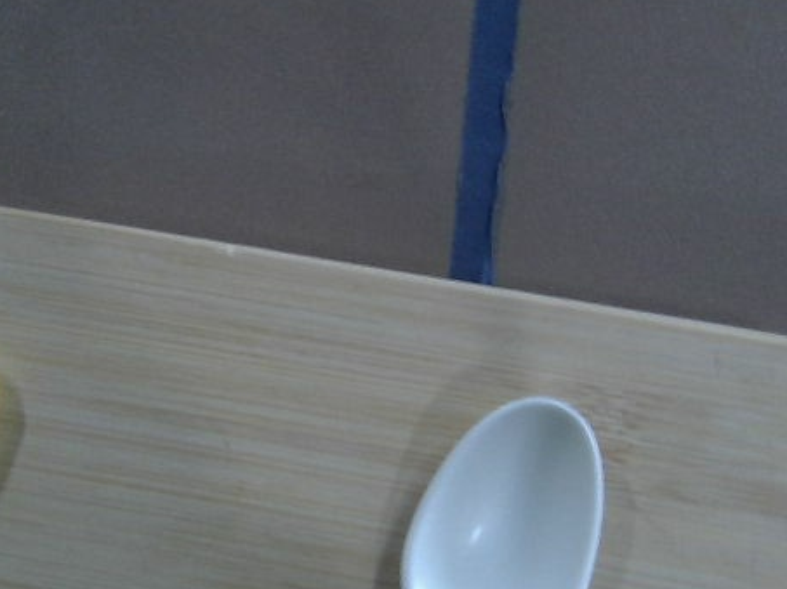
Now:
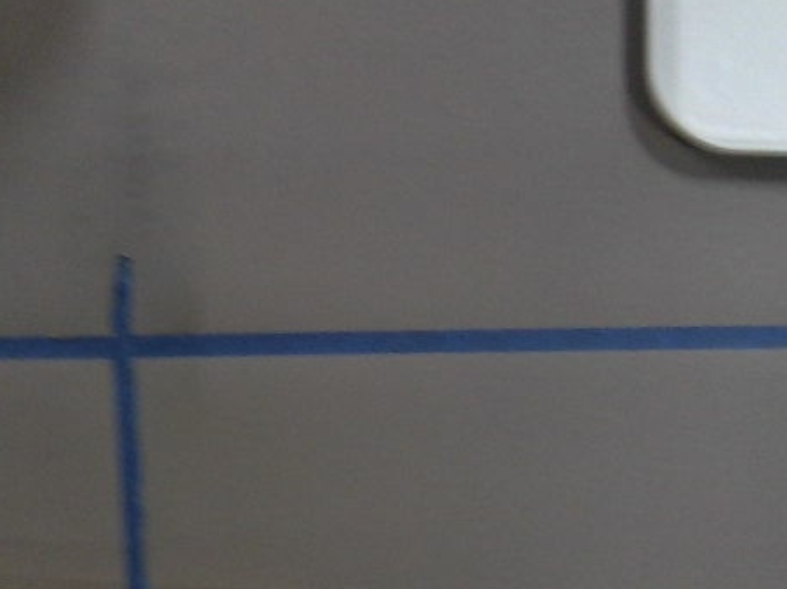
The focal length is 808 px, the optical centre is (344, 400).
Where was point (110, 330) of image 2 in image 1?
out of view
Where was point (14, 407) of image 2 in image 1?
out of view
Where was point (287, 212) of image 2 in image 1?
out of view
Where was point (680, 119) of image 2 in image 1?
out of view
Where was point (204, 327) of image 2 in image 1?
out of view
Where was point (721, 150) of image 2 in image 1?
out of view
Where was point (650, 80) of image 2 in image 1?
out of view
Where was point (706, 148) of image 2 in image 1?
out of view
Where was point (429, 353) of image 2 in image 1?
out of view
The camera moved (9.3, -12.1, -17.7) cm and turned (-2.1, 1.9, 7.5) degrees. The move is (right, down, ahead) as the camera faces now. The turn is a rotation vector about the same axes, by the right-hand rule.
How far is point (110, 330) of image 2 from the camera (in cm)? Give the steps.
In image 1: out of view, so can't triangulate
Depth ≈ 35.0 cm
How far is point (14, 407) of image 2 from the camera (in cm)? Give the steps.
In image 1: out of view, so can't triangulate
Depth ≈ 35.0 cm
